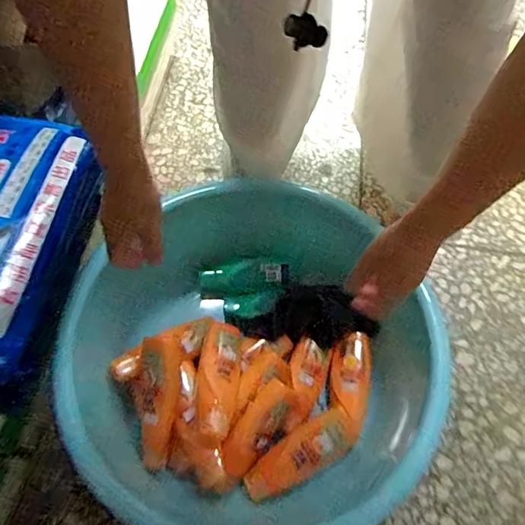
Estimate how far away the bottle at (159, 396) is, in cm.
59.0
